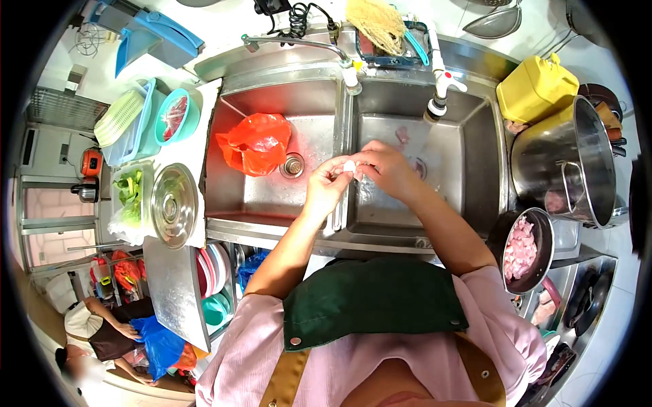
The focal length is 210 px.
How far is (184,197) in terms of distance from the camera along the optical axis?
60.6 cm

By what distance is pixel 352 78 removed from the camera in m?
0.421

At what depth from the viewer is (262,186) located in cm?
87.7

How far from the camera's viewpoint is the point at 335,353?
7.69 inches

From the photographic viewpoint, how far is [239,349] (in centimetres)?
18.1

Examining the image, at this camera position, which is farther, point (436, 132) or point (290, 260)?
point (436, 132)

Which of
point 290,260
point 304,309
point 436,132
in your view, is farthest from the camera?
point 436,132

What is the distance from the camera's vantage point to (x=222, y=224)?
2.010ft

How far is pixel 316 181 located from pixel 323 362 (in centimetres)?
27.5

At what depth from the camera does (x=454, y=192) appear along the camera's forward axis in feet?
2.328

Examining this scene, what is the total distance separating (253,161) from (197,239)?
33.7cm

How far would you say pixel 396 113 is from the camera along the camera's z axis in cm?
75.8

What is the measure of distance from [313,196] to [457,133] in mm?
715

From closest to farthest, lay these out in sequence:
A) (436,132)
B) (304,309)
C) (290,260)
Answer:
(304,309) < (290,260) < (436,132)

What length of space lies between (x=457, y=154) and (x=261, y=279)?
0.807m

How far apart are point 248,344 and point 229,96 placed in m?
0.791

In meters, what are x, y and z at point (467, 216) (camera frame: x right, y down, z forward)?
(0.515, 0.033, 0.652)

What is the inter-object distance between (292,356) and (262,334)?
0.153 ft

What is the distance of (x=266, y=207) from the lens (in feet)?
2.913

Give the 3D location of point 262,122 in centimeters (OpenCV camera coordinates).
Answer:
(-27.3, -35.2, 78.3)

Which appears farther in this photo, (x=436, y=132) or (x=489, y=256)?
(x=436, y=132)

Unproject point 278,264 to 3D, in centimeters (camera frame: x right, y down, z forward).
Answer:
(-9.1, 10.5, 36.4)
